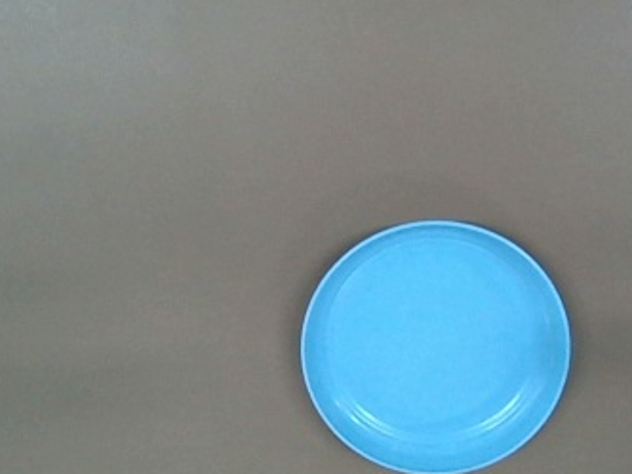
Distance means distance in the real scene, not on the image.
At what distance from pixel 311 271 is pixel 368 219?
0.06 metres

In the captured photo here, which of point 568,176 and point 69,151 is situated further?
point 69,151

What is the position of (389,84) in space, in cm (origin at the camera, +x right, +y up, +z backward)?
(5.3, 10.9, -52.4)

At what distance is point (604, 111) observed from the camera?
510 millimetres

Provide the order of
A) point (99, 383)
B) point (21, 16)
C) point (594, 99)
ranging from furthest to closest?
point (99, 383)
point (21, 16)
point (594, 99)

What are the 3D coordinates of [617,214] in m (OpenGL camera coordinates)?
(0.223, 0.017, -0.524)

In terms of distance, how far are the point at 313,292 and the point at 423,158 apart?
0.13 m

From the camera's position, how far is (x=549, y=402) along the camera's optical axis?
53.7 centimetres

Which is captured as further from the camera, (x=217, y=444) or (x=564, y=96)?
(x=217, y=444)

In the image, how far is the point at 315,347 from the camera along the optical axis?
0.56 m

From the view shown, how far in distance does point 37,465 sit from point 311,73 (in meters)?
0.38

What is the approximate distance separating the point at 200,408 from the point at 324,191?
0.655 feet

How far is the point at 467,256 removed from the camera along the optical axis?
1.762ft

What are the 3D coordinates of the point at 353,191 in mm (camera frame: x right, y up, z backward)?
(28, 34, -543)

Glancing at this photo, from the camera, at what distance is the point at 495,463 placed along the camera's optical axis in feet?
1.89

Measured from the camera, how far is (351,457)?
58.7 cm

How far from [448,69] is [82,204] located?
0.943 ft

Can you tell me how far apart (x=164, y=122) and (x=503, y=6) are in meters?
0.26

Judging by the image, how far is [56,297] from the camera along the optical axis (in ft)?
1.92

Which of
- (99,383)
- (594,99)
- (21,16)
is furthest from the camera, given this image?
(99,383)

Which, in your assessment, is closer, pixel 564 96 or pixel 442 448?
pixel 564 96

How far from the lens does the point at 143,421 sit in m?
0.60

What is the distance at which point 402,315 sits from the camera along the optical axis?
552 millimetres
